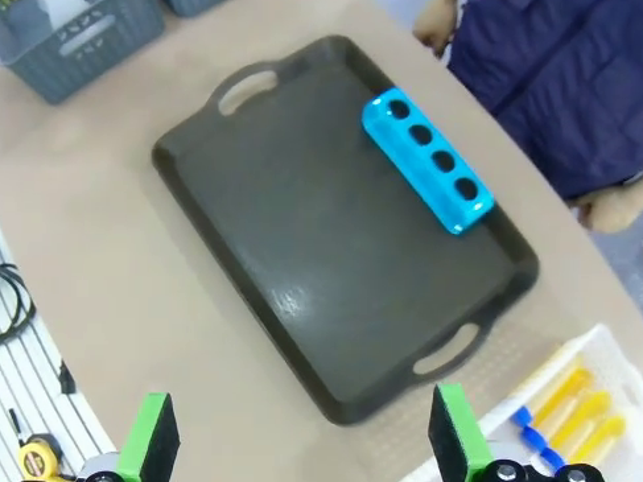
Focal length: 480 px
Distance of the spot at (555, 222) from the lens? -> Looks like 0.537 m.
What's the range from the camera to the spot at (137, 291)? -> About 0.517 m from the camera.
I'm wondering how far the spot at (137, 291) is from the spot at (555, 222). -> About 0.500 m.
